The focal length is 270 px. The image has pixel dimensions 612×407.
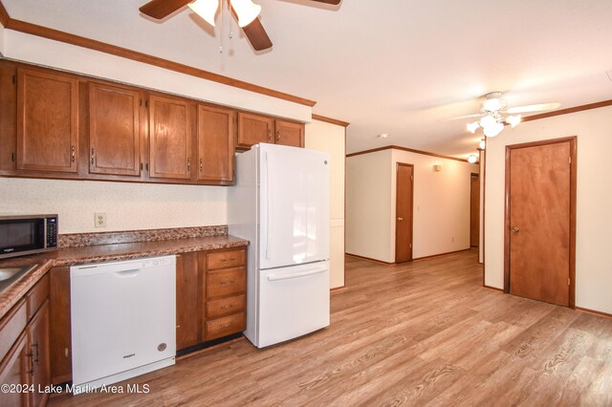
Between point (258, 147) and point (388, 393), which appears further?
point (258, 147)

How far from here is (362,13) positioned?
1722 mm

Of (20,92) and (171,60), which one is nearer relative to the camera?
(20,92)

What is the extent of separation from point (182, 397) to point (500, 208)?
4458mm

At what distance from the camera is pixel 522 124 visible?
149 inches

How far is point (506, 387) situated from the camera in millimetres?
1974

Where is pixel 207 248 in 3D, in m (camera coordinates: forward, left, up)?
(2.34, 0.85, -0.39)

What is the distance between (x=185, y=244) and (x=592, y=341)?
154 inches

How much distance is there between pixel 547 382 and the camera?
202 cm

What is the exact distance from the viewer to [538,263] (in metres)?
3.65

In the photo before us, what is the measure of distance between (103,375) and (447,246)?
6805mm

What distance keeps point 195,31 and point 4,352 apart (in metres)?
2.05

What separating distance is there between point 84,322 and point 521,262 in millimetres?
4912

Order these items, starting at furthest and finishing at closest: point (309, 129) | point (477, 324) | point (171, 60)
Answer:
point (309, 129)
point (477, 324)
point (171, 60)

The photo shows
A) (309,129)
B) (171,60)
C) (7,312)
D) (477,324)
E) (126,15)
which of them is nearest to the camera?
(7,312)

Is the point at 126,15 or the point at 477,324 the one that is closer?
the point at 126,15

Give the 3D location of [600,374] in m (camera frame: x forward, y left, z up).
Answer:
(2.12, -2.29, -1.33)

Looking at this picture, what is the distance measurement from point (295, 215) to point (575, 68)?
278 centimetres

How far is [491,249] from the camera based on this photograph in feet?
13.5

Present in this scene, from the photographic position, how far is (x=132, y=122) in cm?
229

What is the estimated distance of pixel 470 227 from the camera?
7.34 metres

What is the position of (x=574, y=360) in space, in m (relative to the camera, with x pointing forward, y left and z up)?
(2.30, -2.26, -1.33)

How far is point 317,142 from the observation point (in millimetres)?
3852
